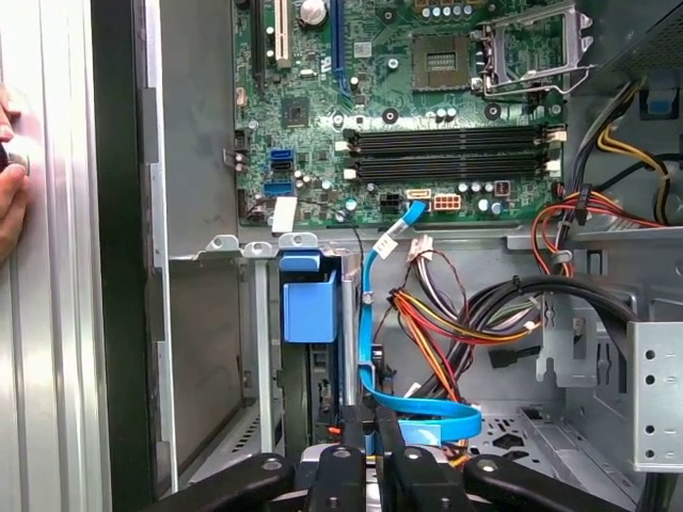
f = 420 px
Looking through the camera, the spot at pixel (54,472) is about 37.6 centimetres away.
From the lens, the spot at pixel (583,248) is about 27.6 centimetres away.
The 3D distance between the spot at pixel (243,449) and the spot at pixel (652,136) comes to 35.4 centimetres.
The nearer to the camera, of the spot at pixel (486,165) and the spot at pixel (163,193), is the spot at pixel (163,193).
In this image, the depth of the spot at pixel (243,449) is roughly 24.0 centimetres.
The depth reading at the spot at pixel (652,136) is 30.6 centimetres.
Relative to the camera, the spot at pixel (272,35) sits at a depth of 31.6 centimetres.
